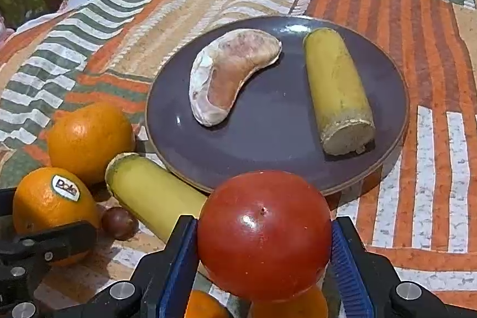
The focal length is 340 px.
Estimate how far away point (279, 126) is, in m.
0.243
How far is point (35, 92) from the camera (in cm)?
32.3
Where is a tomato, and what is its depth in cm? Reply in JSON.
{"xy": [264, 224], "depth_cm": 10.2}
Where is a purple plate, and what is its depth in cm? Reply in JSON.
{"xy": [270, 129], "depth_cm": 24.3}
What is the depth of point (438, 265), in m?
0.169
